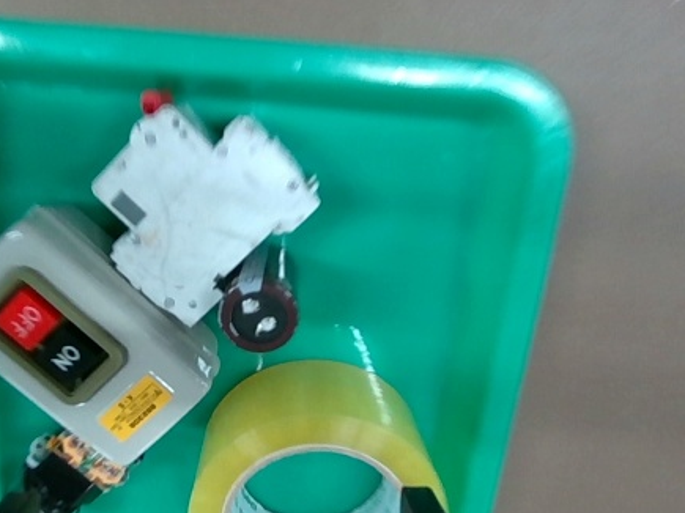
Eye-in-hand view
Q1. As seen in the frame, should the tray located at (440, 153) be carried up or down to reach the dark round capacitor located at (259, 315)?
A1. down

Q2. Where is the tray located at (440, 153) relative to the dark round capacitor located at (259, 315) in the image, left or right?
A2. right

